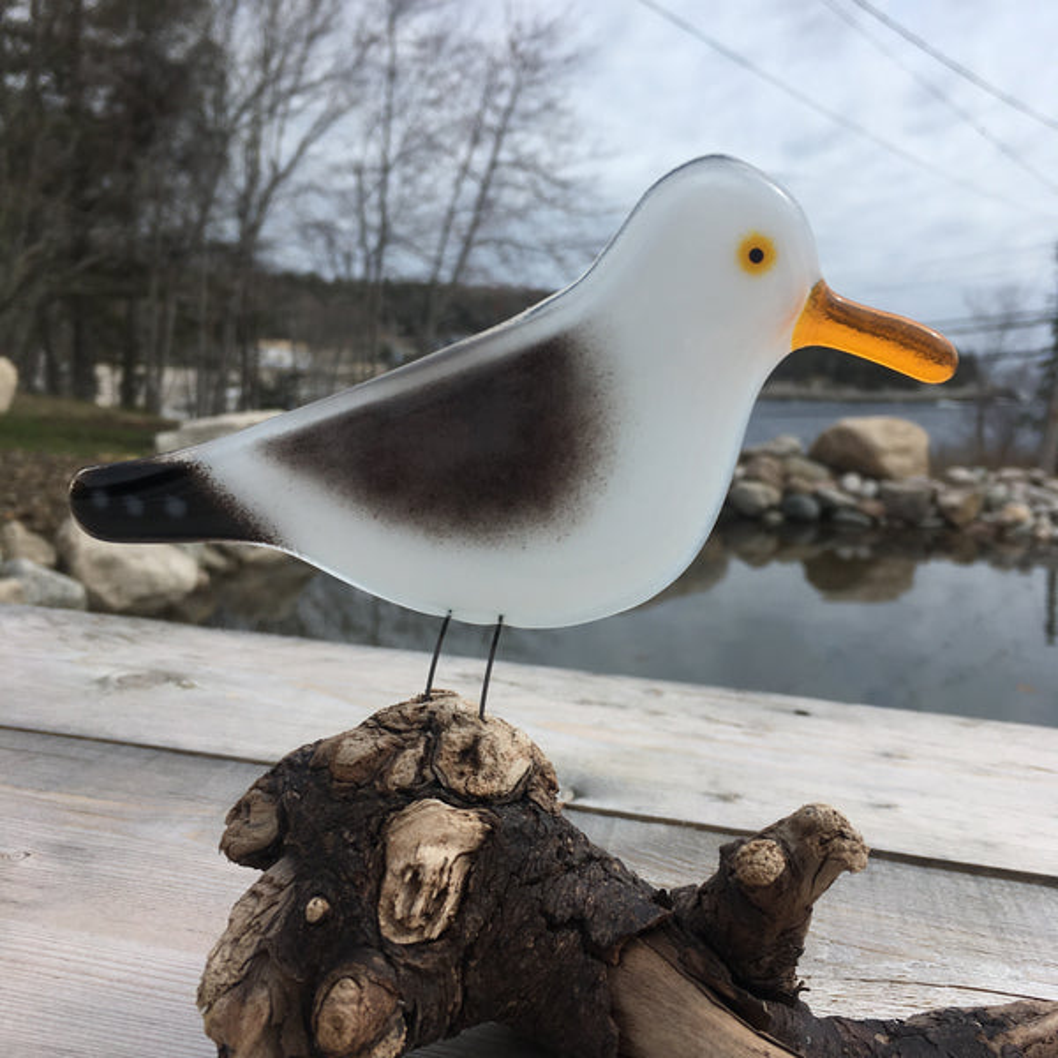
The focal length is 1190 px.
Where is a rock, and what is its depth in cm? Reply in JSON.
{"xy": [127, 572], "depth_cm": 352.1}
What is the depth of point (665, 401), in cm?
95.3
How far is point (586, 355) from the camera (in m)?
0.94
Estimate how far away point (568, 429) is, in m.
0.94
